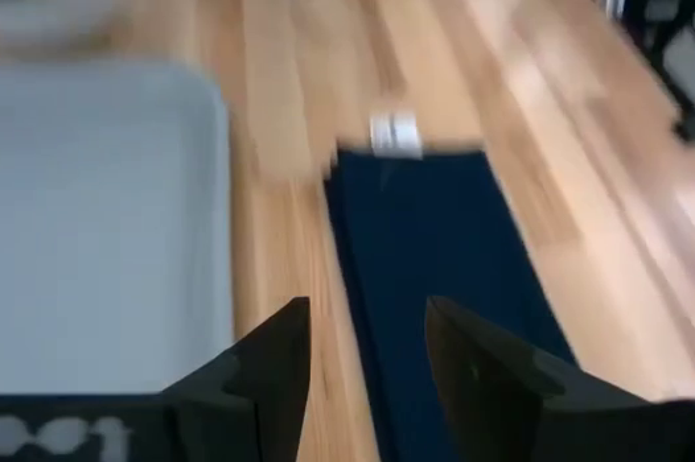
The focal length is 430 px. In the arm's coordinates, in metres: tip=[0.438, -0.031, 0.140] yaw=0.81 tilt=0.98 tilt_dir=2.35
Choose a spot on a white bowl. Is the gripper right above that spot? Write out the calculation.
White bowl: pixel (21, 24)
Where the gripper would land: (344, 434)
Offset right in the image: about -0.223 m
Offset up in the image: about 0.242 m
Image right, in the arm's axes = (cos(yaw), sin(yaw)) = (cos(0.81), sin(0.81)) = (0.689, 0.724)
Image up, in the arm's axes = (-sin(yaw), cos(yaw)) = (-0.724, 0.689)
Move = offset right * image right + offset up * image up = -0.223 * (0.689, 0.724) + 0.242 * (-0.724, 0.689) = (-0.329, 0.005) m
Target = tip + move = (0.438, -0.031) + (-0.329, 0.005) = (0.109, -0.026) m
Length of the move = sqrt((-0.329)^2 + 0.005^2) = 0.329 m
Lined up (within 0.02 m)? 0.329 >= 0.02, so no
